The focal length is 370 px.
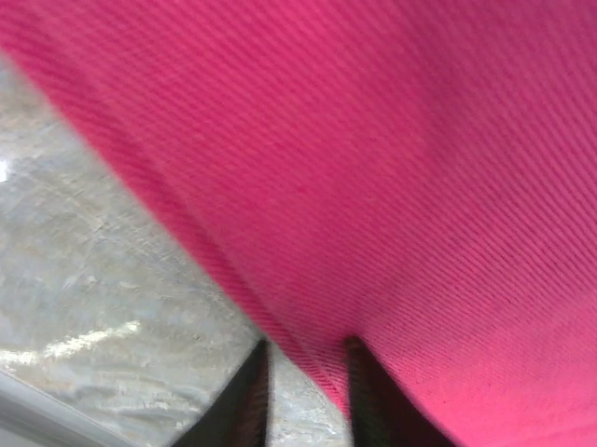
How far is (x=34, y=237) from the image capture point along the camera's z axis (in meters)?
0.069

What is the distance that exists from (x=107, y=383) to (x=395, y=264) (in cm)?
8.5

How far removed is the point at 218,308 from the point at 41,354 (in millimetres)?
48

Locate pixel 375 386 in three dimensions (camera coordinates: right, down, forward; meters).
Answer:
(0.013, 0.030, 0.067)

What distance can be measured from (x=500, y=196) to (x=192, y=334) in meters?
0.075

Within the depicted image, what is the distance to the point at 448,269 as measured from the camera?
79 millimetres

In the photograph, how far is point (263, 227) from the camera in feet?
0.224

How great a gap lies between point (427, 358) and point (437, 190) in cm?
5.5

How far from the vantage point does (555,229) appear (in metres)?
0.075

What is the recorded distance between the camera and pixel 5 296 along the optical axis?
0.078 m

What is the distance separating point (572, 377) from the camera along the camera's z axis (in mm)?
114

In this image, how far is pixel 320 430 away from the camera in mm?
130

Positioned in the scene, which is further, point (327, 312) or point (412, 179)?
point (327, 312)

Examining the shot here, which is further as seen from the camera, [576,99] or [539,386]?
[539,386]

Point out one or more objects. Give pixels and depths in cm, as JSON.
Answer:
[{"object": "red cloth", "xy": [392, 186], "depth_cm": 6.5}]

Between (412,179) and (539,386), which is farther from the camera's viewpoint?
(539,386)

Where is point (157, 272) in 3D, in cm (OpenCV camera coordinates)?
(-3.0, 1.0, 7.6)

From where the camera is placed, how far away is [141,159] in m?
0.058
